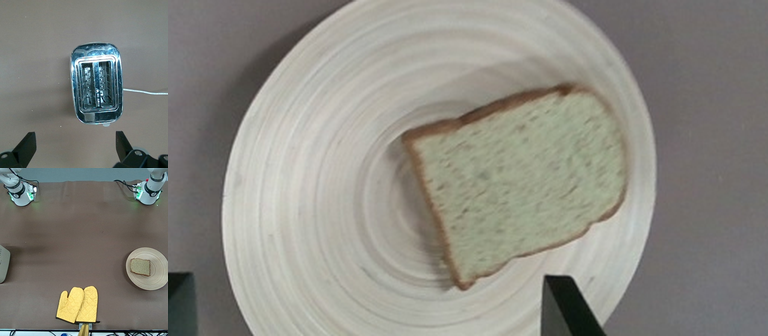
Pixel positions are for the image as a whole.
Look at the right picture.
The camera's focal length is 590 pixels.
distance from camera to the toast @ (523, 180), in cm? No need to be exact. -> Roughly 40 cm
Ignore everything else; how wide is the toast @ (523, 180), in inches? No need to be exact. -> Roughly 6 in
